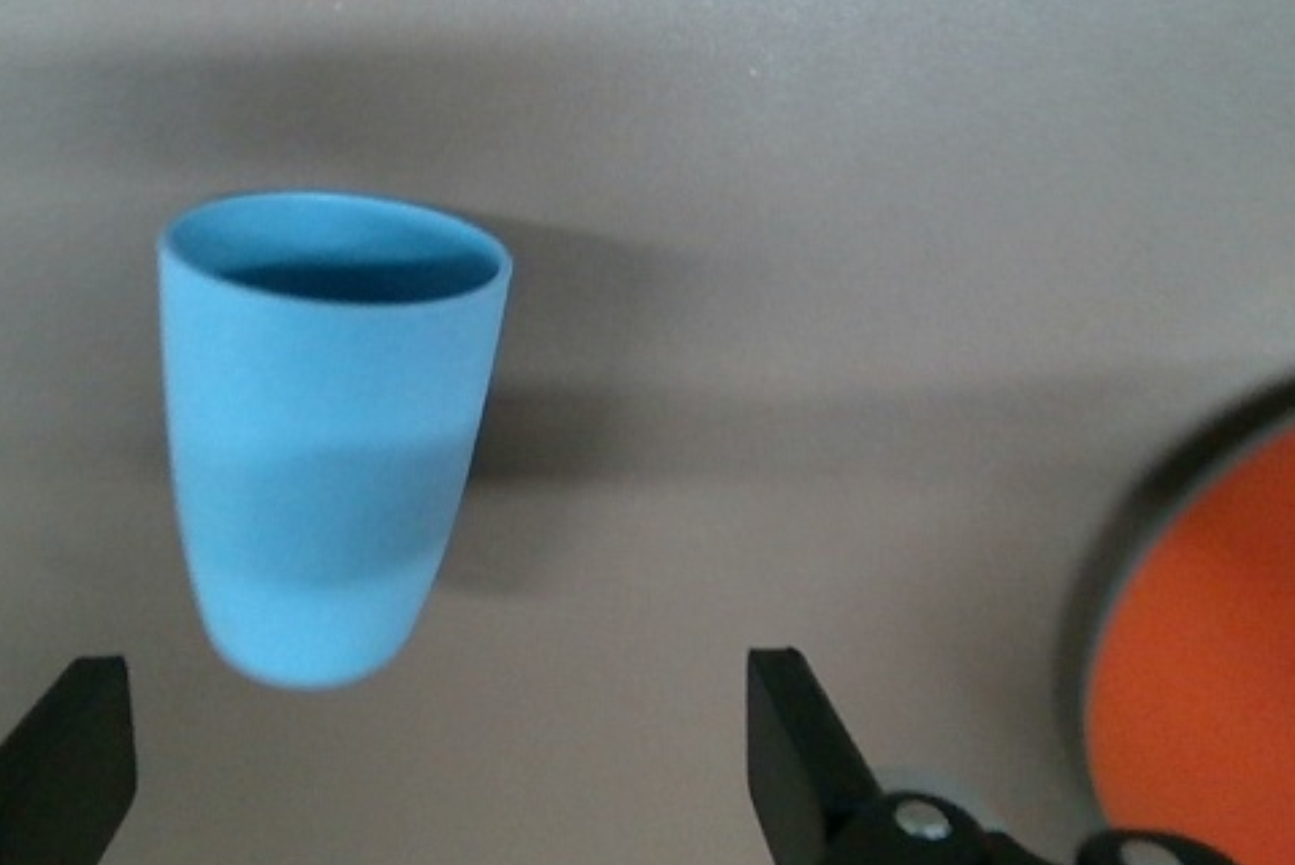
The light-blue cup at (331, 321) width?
Approximately 0.069 m.
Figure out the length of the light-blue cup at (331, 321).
Approximately 0.119 m.
